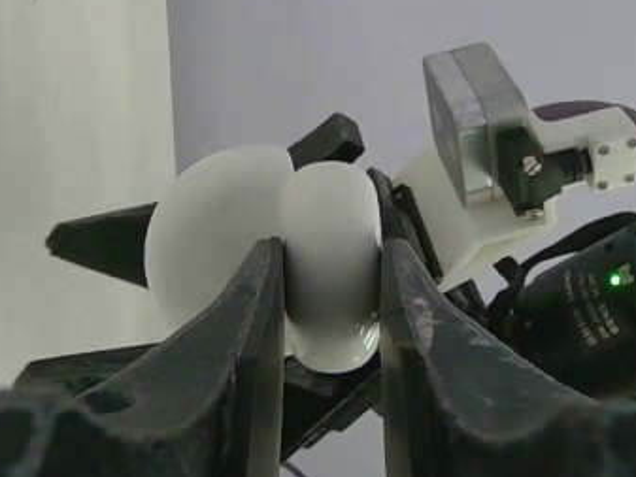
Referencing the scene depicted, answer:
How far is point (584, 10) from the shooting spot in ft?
2.72

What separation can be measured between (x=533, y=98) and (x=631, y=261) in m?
0.65

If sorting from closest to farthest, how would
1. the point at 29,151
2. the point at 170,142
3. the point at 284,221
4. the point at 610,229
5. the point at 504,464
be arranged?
the point at 504,464 → the point at 284,221 → the point at 610,229 → the point at 29,151 → the point at 170,142

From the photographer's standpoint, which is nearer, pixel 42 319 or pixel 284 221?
pixel 284 221

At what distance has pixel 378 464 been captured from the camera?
97.4 centimetres

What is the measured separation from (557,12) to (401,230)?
2.263 feet

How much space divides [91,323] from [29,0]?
206 mm

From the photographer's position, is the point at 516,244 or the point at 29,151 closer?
the point at 516,244

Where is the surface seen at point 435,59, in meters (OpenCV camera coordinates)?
(0.038, -0.059, 0.235)

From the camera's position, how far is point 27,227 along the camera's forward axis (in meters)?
0.37

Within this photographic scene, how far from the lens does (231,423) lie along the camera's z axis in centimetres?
6.6

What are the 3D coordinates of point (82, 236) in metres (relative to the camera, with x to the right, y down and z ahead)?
(-0.087, -0.001, 0.277)

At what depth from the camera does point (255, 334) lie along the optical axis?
9.8cm

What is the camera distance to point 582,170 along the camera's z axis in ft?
0.70

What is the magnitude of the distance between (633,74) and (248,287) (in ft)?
2.81

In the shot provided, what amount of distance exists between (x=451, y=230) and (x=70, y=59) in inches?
11.69

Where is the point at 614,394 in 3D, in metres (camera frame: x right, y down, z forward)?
(0.107, 0.056, 0.268)

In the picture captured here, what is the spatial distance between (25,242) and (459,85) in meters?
0.25

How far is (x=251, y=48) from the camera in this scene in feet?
2.74

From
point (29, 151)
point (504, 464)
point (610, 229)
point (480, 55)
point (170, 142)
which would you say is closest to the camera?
point (504, 464)

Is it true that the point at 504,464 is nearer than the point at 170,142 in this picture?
Yes

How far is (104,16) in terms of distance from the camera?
20.37 inches

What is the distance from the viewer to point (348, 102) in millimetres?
854
